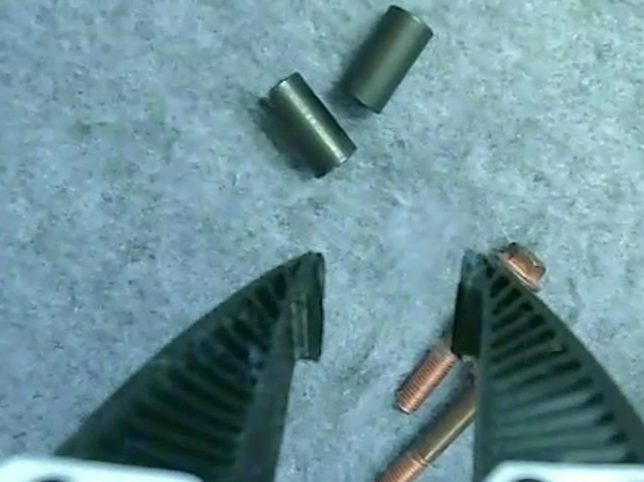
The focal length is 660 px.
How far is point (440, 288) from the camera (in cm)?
24.7
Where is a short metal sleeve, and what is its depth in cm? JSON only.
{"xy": [400, 36], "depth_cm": 22.3}
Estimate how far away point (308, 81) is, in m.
0.237
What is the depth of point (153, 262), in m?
0.239
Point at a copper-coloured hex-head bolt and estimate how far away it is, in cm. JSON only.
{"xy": [456, 418], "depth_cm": 24.3}
